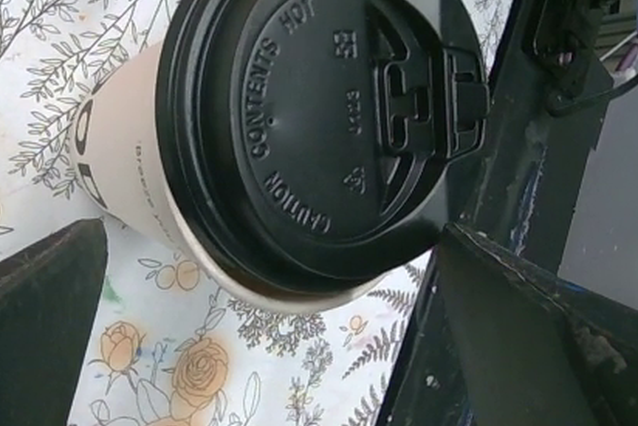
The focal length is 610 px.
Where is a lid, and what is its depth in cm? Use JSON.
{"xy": [322, 96], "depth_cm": 12.6}
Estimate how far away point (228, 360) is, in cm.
26.8
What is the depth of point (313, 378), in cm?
29.6
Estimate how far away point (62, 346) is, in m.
0.122
